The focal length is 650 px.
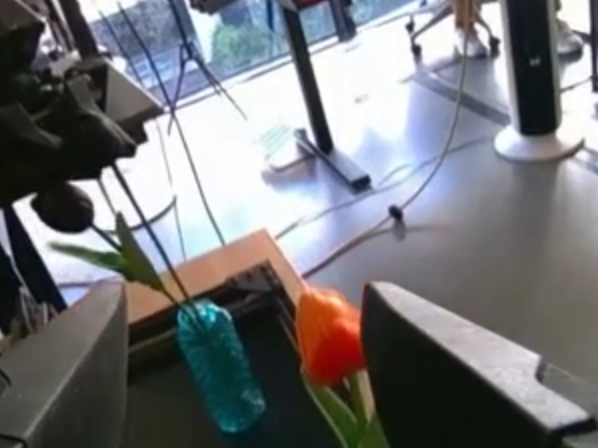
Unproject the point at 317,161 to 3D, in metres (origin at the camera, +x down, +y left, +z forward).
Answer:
(-0.284, -0.070, 2.959)

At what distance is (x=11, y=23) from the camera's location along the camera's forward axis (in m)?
0.42

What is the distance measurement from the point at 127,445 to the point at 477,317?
4.745 ft

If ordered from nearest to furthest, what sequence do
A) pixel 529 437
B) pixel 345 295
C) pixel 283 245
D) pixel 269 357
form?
pixel 529 437, pixel 269 357, pixel 345 295, pixel 283 245

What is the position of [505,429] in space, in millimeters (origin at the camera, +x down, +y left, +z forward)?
(21, -21, 72)

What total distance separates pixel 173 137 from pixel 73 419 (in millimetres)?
3568

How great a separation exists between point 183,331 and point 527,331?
1457 mm

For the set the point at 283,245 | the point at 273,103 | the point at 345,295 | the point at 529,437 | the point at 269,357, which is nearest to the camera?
the point at 529,437

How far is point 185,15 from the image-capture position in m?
3.48

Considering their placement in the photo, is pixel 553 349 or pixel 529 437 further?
pixel 553 349

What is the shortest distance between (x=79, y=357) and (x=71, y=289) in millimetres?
2561

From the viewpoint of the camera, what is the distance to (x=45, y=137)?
419mm

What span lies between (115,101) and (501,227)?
1495mm

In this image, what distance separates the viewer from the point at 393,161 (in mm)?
2794

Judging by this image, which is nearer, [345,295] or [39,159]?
[39,159]

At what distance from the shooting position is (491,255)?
2152 millimetres

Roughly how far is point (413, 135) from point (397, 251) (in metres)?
0.82

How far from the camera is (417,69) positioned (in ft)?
11.58

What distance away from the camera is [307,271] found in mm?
2309

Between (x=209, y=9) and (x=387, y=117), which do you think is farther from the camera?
(x=387, y=117)

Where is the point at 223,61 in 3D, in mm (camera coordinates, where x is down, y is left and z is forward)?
(-933, 439, 3666)

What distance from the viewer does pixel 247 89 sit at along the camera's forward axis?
3772 millimetres

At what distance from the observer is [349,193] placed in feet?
8.76
